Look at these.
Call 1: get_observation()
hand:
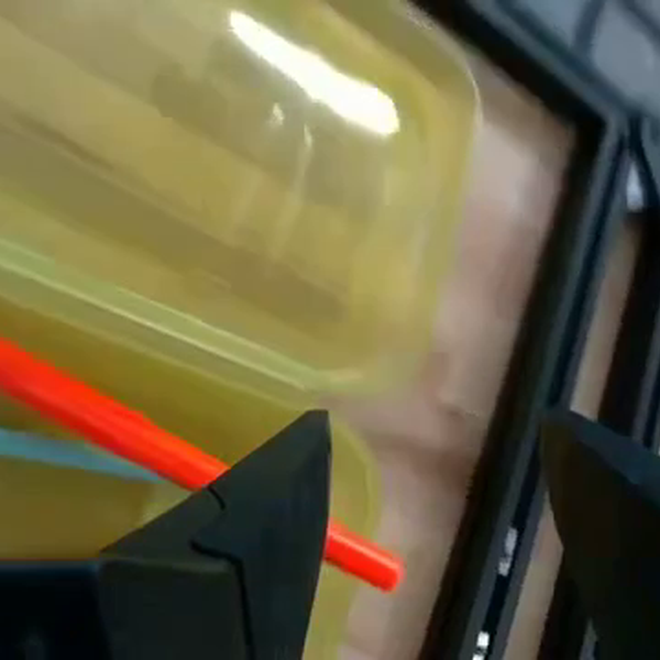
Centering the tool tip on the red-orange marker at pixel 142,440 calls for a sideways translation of 7.7 cm left.
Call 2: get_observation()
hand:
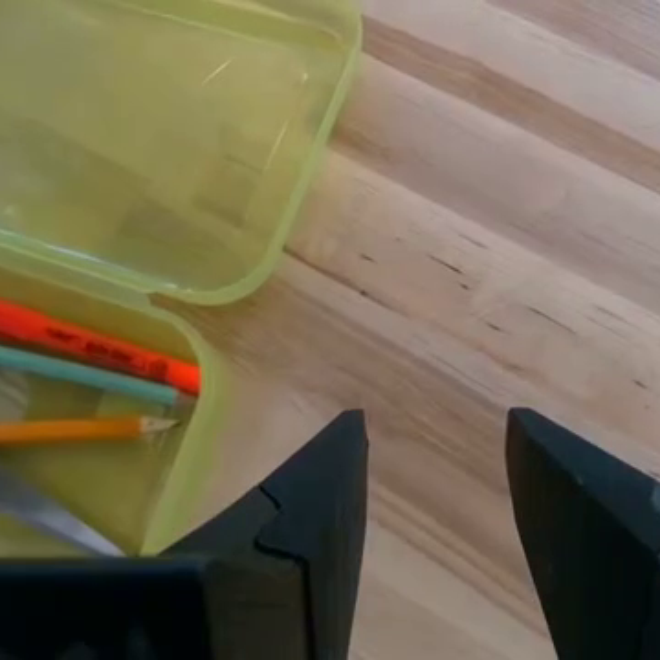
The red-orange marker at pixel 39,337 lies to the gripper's left.
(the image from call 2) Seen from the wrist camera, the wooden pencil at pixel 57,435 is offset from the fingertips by 13.8 cm left.
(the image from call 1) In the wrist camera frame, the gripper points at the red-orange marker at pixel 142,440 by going down.
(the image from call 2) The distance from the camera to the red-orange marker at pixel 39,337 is 23.0 cm.
